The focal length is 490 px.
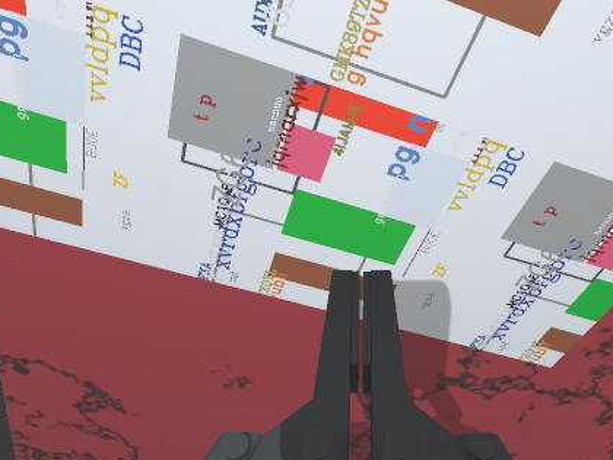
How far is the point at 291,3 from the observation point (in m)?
0.156

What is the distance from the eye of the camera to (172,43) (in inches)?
6.73

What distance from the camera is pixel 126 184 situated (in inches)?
8.52

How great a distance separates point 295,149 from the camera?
0.193m

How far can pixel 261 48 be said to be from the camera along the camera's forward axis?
16.7cm

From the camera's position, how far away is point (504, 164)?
184 mm
